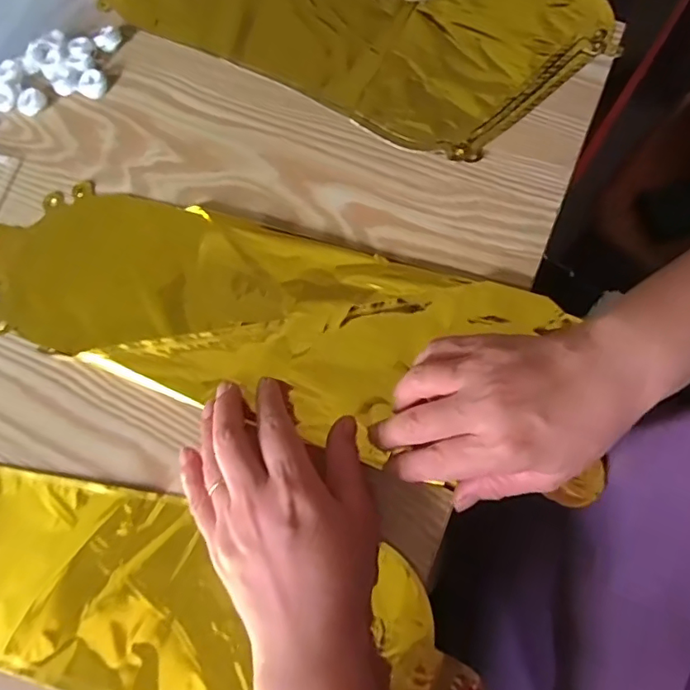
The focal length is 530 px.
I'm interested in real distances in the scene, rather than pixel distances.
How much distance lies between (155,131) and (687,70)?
3.890ft

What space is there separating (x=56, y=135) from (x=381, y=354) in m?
0.320

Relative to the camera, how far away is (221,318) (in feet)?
1.185

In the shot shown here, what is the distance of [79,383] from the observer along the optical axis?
37.0 cm

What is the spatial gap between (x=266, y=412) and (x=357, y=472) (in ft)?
0.204

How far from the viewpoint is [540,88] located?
391 mm

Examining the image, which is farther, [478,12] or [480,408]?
[478,12]

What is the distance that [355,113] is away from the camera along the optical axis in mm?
397

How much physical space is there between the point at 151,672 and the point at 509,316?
0.945 ft

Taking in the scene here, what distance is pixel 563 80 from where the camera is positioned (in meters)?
0.391

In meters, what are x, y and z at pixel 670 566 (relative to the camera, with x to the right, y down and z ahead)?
(0.144, 0.097, 0.239)

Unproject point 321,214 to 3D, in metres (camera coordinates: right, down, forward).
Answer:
(-0.017, -0.097, 0.384)

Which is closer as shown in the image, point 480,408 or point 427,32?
point 480,408

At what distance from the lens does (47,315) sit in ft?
1.247

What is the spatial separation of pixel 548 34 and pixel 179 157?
317 millimetres

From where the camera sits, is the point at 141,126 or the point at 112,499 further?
the point at 141,126

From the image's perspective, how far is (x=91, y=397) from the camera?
0.366 metres

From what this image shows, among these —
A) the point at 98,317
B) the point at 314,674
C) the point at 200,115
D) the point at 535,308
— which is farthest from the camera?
the point at 200,115

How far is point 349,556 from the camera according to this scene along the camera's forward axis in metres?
0.287

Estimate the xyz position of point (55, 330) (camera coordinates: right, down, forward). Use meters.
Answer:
(-0.194, -0.012, 0.375)

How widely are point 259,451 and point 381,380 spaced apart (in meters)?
0.088

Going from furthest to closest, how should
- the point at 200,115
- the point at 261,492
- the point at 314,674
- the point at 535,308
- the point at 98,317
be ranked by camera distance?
the point at 200,115, the point at 98,317, the point at 535,308, the point at 261,492, the point at 314,674

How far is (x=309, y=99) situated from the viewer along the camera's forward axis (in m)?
0.408
